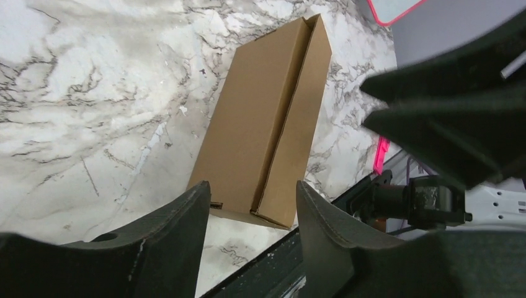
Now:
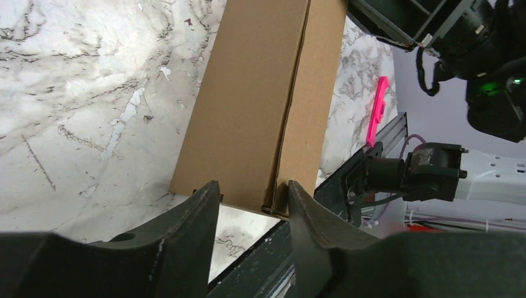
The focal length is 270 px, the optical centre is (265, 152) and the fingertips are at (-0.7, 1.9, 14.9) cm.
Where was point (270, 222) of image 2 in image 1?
[271, 238]
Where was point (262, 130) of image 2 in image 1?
[252, 153]
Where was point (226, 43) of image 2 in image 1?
[231, 87]
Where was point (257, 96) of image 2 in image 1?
[249, 127]
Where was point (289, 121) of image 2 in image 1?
[279, 147]
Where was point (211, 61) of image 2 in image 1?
[220, 101]
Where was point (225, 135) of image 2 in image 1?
[225, 158]
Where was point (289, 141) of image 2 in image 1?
[277, 162]
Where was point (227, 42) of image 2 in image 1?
[232, 86]
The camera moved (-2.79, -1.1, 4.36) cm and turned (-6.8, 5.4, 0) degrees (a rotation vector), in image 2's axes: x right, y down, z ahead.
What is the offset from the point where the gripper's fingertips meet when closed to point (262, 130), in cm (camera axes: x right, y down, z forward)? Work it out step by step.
Same point in image 1: (252, 153)
Lens distortion: small
Without the rotation = (252, 153) rotated by (6.8, -5.4, 0) degrees = (226, 121)
Disparity in x = 226 - 262 = -36 px
Pixels from centre = 226 - 265 = -39 px
Depth = (focal length · move right - pixels from centre · move ahead) / disparity = (270 · (-2.79) - (-39) · 4.36) / (-36) = (-753.3 - (-170.04)) / (-36) = -583.26 / (-36) = 16.2 cm
Right of the camera = (x - centre x) · depth / focal length = (262 - 265) · 16.2 / 270 = -0.2 cm
Down from the camera = (y - centre y) · depth / focal length = (130 - 152) · 16.2 / 270 = -1.3 cm
From the fingertips = (right, down, depth) - fingertips = (-0.2, -1.3, 16.2) - (-0.7, 1.9, 14.9) = (0.5, -3.2, 1.3) cm
Between the fingers? no
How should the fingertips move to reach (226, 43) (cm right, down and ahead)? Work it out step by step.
Same point in image 1: (231, 87)
Lens distortion: small
Without the rotation = (231, 87) rotated by (6.8, -5.4, 0) degrees = (203, 50)
Disparity in x = 203 - 226 = -23 px
Pixels from centre = 203 - 265 = -62 px
Depth = (focal length · move right - pixels from centre · move ahead) / disparity = (270 · (-2.79) - (-62) · 4.36) / (-23) = (-753.3 - (-270.32)) / (-23) = -482.98 / (-23) = 21.0 cm
Right of the camera = (x - centre x) · depth / focal length = (226 - 265) · 21.0 / 270 = -3.0 cm
Down from the camera = (y - centre y) · depth / focal length = (43 - 152) · 21.0 / 270 = -8.5 cm
From the fingertips = (right, down, depth) - fingertips = (-3.0, -8.5, 21.0) - (-0.7, 1.9, 14.9) = (-2.3, -10.4, 6.1) cm
Between the fingers? no
